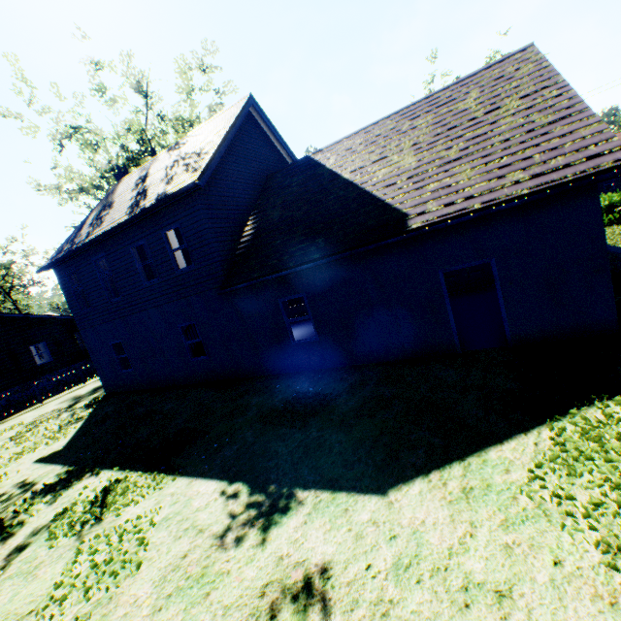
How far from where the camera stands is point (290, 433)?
6789mm

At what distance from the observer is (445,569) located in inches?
127

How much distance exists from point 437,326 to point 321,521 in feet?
18.7

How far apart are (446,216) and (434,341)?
3.22 metres

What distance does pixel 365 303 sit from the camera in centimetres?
893

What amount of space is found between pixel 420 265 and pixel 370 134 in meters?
6.68

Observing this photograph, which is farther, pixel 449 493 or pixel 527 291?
pixel 527 291

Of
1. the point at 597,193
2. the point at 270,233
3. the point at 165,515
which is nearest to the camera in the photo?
the point at 165,515

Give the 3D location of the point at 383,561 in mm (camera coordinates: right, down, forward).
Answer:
(822, 2813, 3482)

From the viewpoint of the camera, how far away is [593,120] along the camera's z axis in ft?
22.1

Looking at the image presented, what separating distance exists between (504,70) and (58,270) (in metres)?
19.8

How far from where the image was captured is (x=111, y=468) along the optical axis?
25.4 ft

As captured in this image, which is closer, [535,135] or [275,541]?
[275,541]

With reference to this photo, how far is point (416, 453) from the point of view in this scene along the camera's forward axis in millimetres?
4996

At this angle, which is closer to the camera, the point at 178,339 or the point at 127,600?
the point at 127,600

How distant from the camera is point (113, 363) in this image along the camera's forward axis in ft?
50.0

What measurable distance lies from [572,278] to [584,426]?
12.4 ft

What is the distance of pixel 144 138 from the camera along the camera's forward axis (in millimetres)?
26516

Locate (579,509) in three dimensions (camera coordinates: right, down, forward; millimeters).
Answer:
(2940, 2177, 3391)

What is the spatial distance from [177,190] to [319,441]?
30.0 ft

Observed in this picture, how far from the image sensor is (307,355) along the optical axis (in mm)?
10266

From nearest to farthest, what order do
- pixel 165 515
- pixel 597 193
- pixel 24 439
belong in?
pixel 165 515 < pixel 597 193 < pixel 24 439

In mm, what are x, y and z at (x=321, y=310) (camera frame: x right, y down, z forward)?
(344, -15, 9586)
